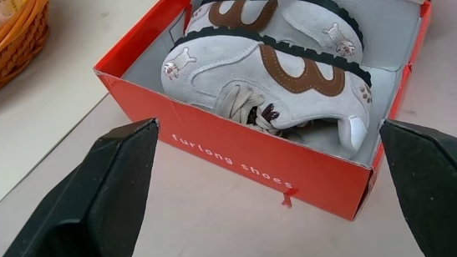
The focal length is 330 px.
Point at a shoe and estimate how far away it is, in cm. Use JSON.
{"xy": [308, 21], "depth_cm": 25.9}
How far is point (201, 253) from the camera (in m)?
0.226
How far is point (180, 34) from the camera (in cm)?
29.7
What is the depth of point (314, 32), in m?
0.258
